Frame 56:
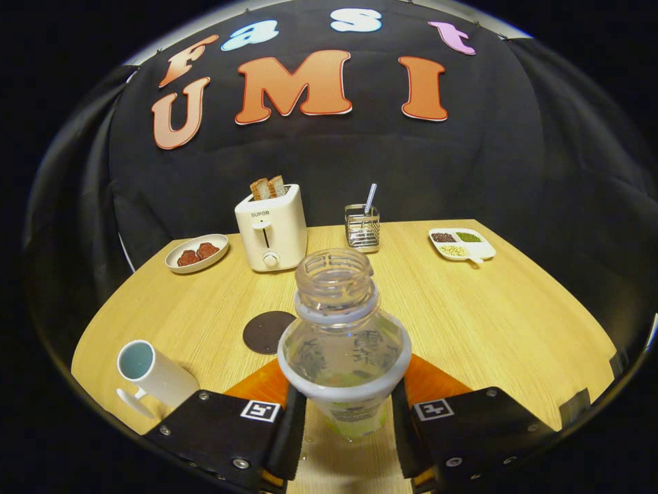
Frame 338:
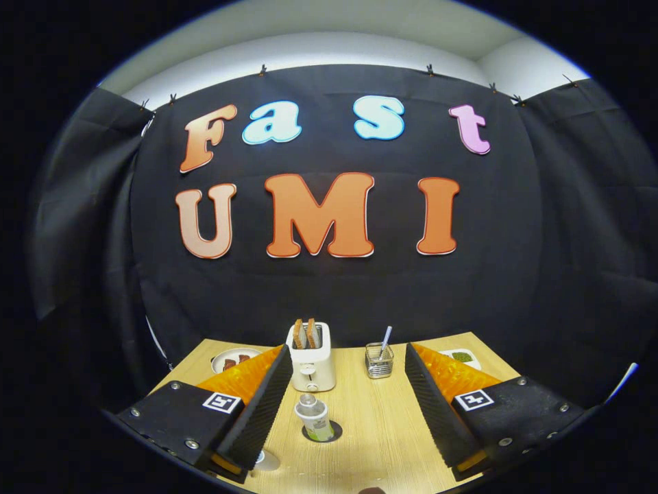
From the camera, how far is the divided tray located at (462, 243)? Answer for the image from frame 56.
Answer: 18.7 inches
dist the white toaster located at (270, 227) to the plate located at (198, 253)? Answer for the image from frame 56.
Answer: 11.6 inches
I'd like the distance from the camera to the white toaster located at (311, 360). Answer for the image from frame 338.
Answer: 18.7 inches
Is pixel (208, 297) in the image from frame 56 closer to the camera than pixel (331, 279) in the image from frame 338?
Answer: Yes
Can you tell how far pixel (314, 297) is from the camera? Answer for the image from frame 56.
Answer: 3.1 inches
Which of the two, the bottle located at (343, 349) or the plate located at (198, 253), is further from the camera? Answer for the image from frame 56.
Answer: The plate
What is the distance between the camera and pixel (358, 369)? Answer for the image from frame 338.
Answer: 24.6 inches
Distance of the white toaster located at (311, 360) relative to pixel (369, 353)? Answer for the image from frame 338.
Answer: 8.9 inches
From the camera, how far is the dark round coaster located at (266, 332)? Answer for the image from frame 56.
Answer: 11.4 inches
